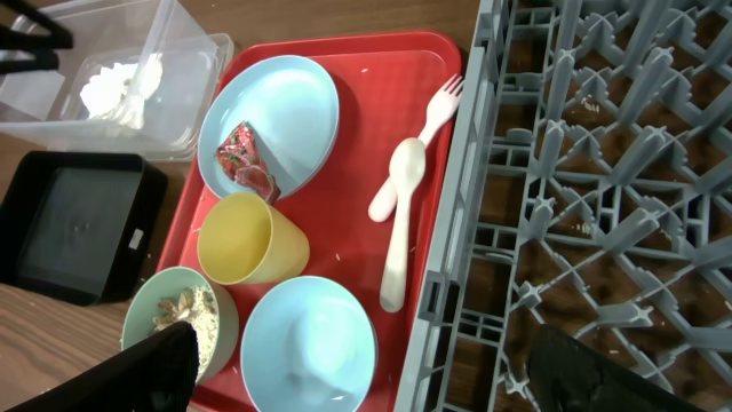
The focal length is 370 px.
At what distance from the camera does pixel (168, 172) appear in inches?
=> Its depth is about 18.8 in.
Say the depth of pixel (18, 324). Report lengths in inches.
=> The camera is 19.6 in from pixel (18, 324).
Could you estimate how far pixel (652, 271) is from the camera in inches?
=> The depth is 10.5 in.
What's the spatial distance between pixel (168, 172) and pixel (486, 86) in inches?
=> ~15.7 in
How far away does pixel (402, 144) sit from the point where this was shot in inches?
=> 13.7 in, roughly.
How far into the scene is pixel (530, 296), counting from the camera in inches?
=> Estimated at 10.5 in.
